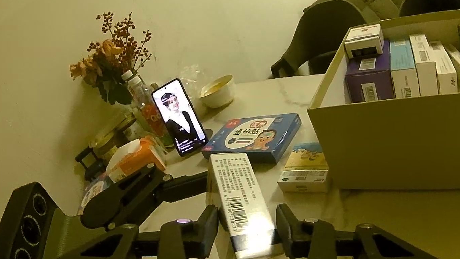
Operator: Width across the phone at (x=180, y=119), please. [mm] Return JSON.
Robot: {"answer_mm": 74}
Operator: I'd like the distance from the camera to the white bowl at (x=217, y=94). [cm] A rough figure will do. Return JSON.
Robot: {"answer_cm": 65}
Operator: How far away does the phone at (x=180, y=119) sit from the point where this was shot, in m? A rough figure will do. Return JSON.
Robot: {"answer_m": 0.54}
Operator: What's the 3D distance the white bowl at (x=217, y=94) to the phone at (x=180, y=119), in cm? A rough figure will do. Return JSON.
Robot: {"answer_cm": 16}
